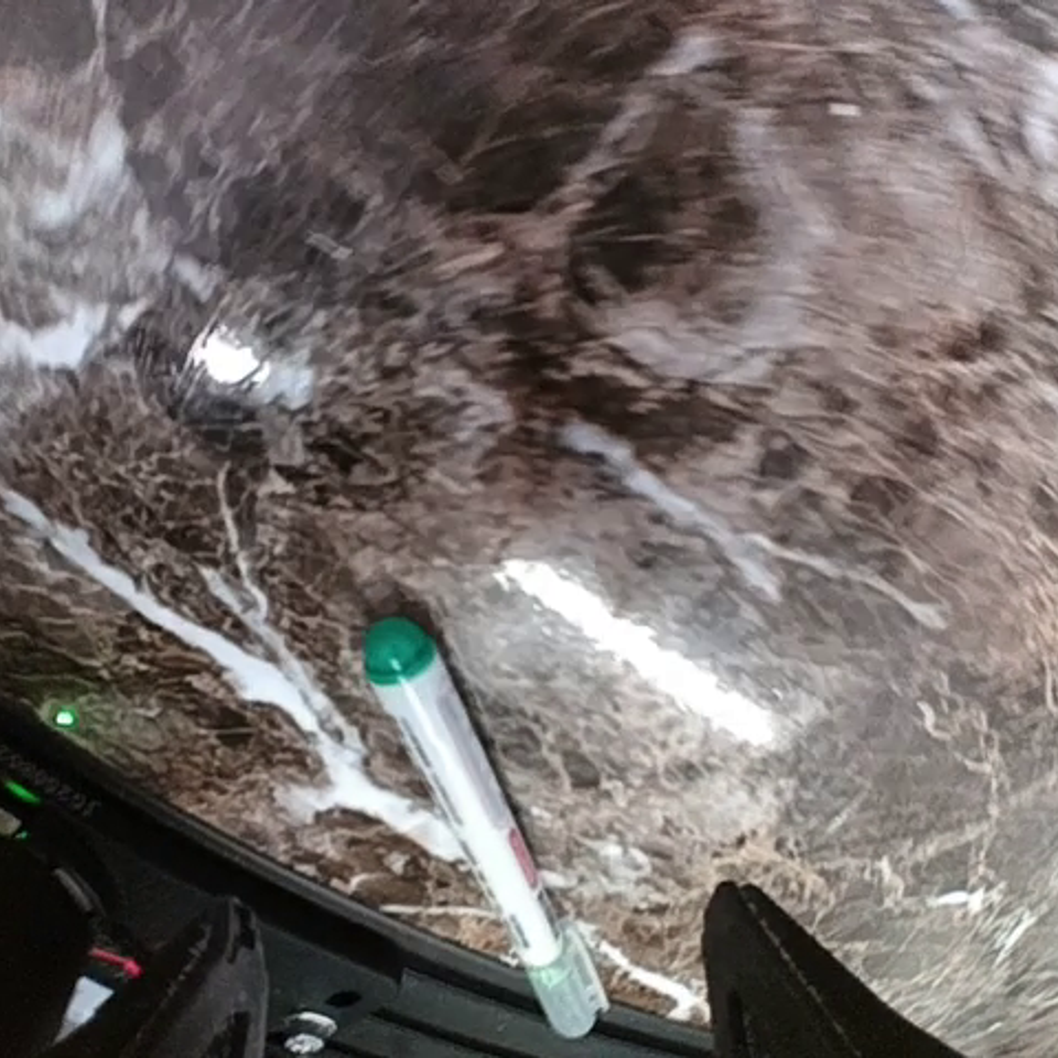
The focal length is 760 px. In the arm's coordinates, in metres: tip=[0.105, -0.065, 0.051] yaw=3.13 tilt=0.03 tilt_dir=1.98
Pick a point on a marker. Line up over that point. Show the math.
Marker: at (413, 684)
Going straight down, the gripper lands at: (483, 769)
Offset right in the image ≈ -0.010 m
Offset up in the image ≈ 0.020 m
Image right, in the arm's axes = (cos(yaw), sin(yaw)) = (cos(3.13), sin(3.13)) = (-1.000, 0.012)
Image up, in the arm's axes = (-sin(yaw), cos(yaw)) = (-0.012, -1.000)
Move = offset right × image right + offset up × image up = -0.010 × (-1.000, 0.012) + 0.020 × (-0.012, -1.000) = (0.010, -0.020) m
Goal = tip + move = (0.105, -0.065) + (0.010, -0.020) = (0.115, -0.085) m
Distance to move = √(0.010² + (-0.020)²) = 0.022 m
Lined up before moving (within 0.02 m)? 0.022 ≥ 0.02, so no
